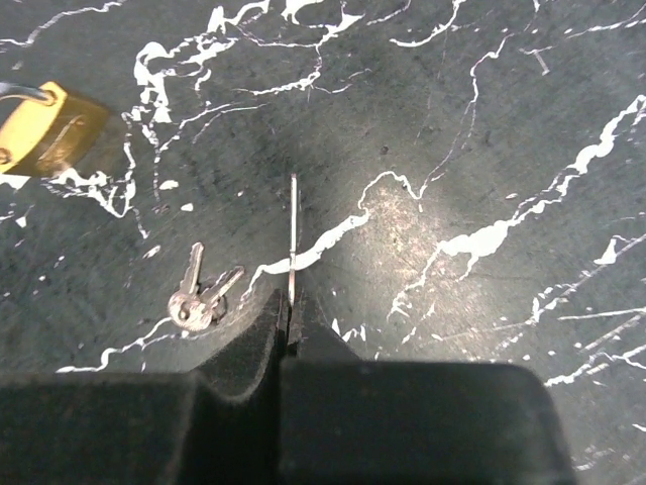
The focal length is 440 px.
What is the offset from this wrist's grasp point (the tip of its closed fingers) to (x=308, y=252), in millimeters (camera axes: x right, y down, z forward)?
(4, -15, 31)

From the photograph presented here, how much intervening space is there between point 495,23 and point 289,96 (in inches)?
3.33

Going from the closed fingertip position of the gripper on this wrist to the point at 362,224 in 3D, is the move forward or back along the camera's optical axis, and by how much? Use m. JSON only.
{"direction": "forward", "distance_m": 0.030}

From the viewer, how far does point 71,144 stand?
16.3 cm

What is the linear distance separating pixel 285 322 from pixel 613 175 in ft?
0.489

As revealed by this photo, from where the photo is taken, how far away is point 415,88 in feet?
0.568

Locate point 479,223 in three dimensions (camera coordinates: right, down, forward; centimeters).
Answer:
(6.3, -0.8, 17.8)

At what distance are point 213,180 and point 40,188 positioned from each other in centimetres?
7.3

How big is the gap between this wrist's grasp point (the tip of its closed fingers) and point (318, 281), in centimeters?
3.4

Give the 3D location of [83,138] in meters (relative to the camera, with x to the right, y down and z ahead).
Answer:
(-0.093, -0.040, 0.167)

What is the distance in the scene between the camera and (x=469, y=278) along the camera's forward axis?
0.180 metres

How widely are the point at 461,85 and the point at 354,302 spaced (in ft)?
0.316

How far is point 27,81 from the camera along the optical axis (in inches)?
6.86

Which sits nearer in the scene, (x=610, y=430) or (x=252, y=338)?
(x=252, y=338)

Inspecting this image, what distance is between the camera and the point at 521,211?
177 millimetres

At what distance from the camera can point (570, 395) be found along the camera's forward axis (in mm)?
185

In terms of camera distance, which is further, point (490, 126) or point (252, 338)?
point (490, 126)

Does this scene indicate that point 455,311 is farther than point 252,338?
Yes

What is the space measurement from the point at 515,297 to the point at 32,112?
19.3 cm

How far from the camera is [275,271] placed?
0.181 m

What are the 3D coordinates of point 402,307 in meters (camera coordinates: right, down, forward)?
(0.033, 0.027, 0.182)

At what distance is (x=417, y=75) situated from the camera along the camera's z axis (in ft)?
0.566

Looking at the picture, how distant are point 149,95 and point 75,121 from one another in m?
0.031

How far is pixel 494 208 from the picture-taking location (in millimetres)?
177

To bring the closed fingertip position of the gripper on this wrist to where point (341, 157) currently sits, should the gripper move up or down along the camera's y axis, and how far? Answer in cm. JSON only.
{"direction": "up", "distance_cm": 5.3}
